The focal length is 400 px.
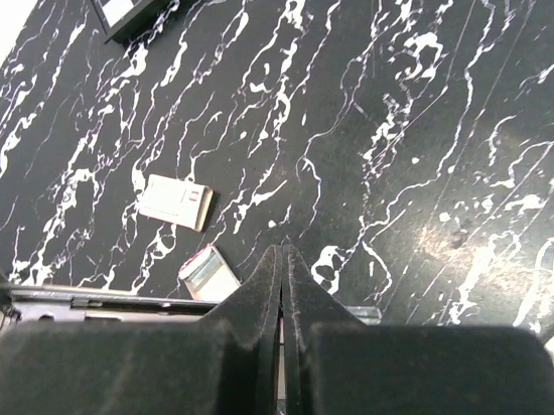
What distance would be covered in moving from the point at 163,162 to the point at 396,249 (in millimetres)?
239

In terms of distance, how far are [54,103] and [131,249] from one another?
232 mm

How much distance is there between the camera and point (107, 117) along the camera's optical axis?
0.44 metres

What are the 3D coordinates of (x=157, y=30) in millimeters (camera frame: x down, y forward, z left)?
(-198, 442, 133)

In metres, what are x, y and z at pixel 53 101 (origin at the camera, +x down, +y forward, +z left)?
(-0.130, 0.484, 0.272)

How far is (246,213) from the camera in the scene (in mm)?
347

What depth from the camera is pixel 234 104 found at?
378 millimetres

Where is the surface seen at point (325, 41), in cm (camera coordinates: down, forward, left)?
(-15.0, 35.5, -4.4)

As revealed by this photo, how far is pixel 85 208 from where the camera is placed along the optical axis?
423mm

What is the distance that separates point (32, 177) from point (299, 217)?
339mm

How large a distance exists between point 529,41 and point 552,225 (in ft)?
0.46

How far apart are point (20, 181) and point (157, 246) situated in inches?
8.93

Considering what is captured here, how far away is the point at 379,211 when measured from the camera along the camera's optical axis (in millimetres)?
302

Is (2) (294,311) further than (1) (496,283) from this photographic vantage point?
No

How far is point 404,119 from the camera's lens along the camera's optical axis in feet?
1.02

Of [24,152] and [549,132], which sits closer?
[549,132]

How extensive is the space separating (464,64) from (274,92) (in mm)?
161

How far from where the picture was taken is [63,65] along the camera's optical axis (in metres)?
0.49

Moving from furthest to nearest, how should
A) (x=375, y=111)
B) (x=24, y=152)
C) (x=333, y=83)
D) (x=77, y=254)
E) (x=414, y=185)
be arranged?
(x=24, y=152) > (x=77, y=254) > (x=333, y=83) > (x=375, y=111) > (x=414, y=185)

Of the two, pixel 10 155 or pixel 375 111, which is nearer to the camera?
pixel 375 111

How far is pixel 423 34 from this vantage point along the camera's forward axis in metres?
0.32

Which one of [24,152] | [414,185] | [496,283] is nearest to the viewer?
[496,283]

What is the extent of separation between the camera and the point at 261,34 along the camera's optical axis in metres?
0.38
